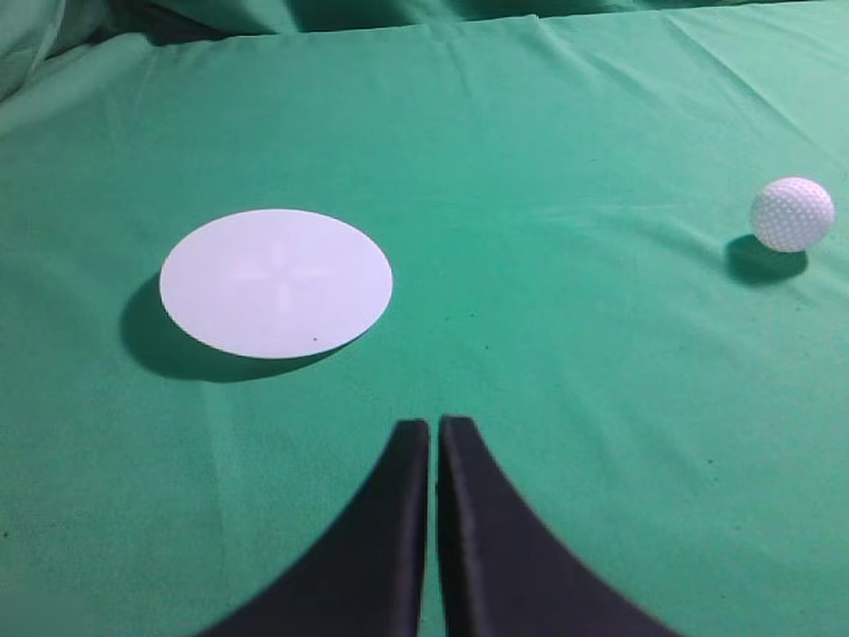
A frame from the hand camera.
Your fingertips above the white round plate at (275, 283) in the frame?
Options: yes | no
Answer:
no
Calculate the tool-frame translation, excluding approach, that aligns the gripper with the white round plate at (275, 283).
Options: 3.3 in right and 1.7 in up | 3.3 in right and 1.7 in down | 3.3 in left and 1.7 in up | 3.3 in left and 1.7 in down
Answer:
3.3 in left and 1.7 in down
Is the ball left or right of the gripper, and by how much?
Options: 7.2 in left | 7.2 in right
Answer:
7.2 in right
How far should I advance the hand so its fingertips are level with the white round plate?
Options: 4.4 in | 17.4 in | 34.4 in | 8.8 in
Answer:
8.8 in
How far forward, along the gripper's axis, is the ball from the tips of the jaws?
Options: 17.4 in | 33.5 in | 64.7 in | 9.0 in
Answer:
9.0 in
